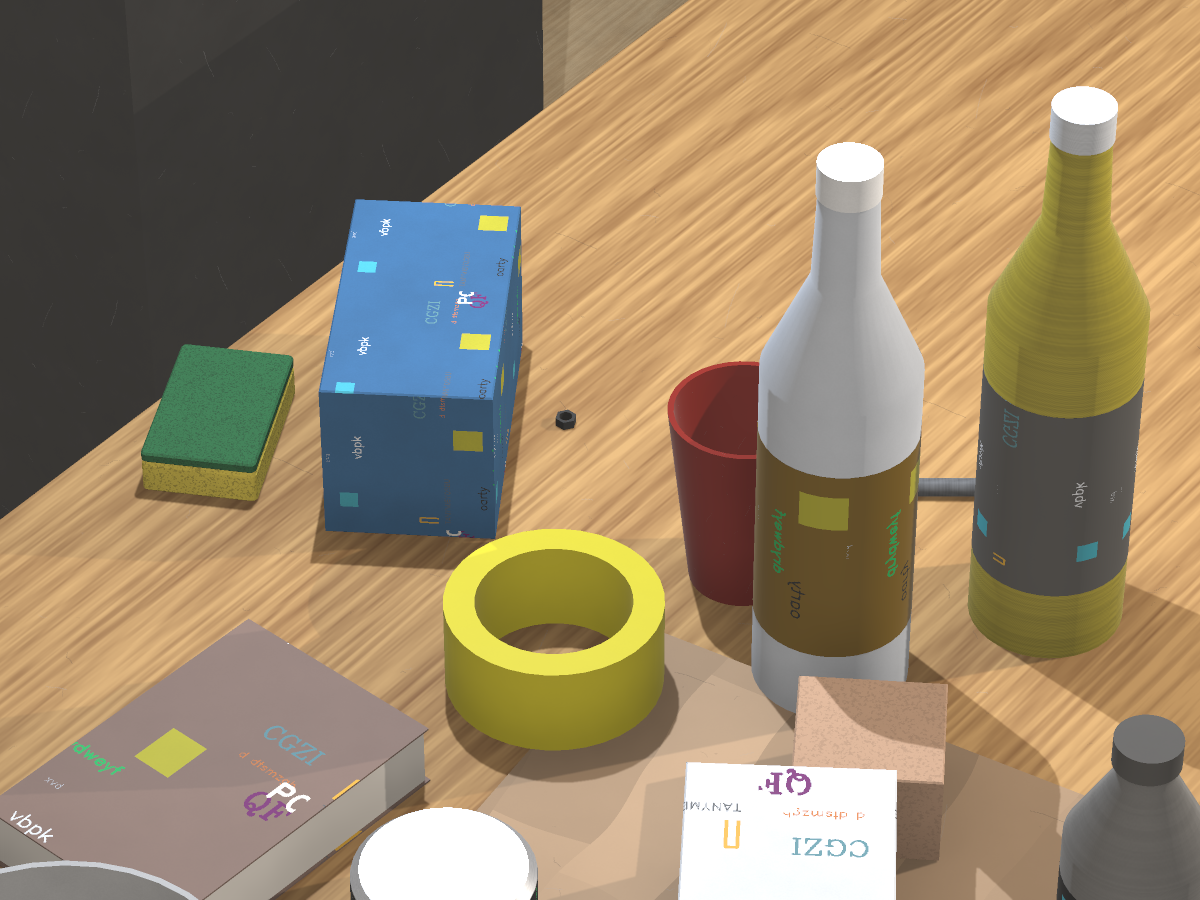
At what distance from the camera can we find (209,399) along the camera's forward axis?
7.862 feet

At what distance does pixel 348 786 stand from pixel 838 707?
23.0 centimetres

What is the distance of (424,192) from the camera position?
3.613 m

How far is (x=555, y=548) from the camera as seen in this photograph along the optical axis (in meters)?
2.270

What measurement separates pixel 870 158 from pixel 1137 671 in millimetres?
333

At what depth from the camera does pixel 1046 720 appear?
2.247 m

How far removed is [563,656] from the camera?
2.210 meters

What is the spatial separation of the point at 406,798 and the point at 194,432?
268mm

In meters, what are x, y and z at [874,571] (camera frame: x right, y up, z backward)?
(0.128, -0.057, -2.192)

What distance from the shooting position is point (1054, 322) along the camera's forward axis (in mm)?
2160

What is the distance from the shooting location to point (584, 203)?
101.12 inches

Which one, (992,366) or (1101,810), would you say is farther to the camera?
(992,366)

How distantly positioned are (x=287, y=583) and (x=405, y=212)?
214mm

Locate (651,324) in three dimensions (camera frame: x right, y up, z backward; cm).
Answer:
(2.7, 6.6, -248.5)

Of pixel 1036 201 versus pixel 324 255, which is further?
pixel 324 255

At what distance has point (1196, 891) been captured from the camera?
198.5cm
